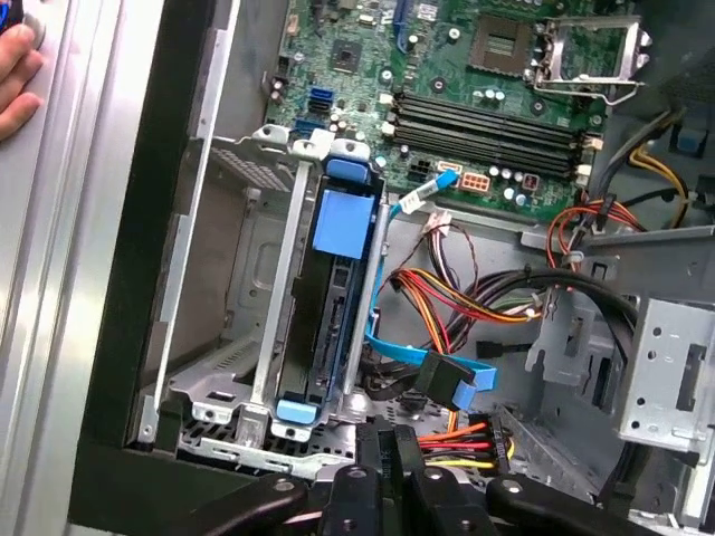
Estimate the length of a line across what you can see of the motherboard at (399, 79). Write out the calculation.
Real span ≈ 24.0 cm
Edge pixels: (280, 59), (604, 115)
Apparent span = √((604 − 280)² + (115 − 59)²) = 329 px
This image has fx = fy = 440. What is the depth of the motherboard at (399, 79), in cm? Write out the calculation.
Distance = focal length × real span / apparent span = 440 × 24.0 / 329 = 32.1 cm
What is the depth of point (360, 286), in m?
0.20
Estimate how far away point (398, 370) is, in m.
0.27
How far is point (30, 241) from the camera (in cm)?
34.7
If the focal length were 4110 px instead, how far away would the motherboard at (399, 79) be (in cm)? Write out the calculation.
Distance = focal length × real span / apparent span = 4110 × 24.0 / 329 = 299.8 cm
